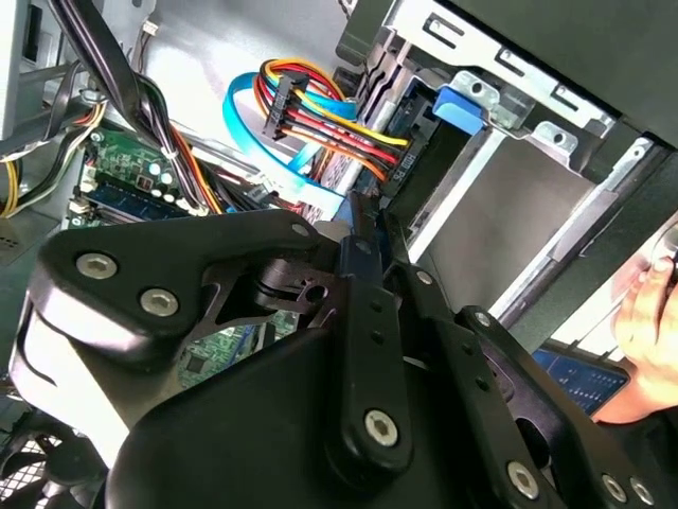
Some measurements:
Which one is closer to the lens, the spot at pixel (531, 134) or the spot at pixel (122, 329), in this image? Format: JSON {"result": "spot at pixel (122, 329)"}
I want to know how far the spot at pixel (513, 185) is from the camera. Measure in centimetres. Format: JSON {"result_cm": 23.4}
Estimate the camera's range to the spot at pixel (417, 464). Measure in centimetres. Format: JSON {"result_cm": 7.1}
Depth to the spot at pixel (37, 244), please. Measure in centimetres. Format: JSON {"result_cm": 30.9}
Looking at this photo, what's the depth of the spot at pixel (506, 303)? Measure in centimetres. Format: JSON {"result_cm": 17.3}
Depth to the spot at pixel (36, 141), please. Measure in centimetres. Format: JSON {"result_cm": 22.0}
How far apart are the spot at pixel (36, 141) and the spot at pixel (417, 464) in real space, point to point? Measure in centimetres. Format: JSON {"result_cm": 24.8}
What distance separates the spot at pixel (37, 244) from the spot at pixel (513, 185)? Measure in centimetres. Format: JSON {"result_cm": 33.1}
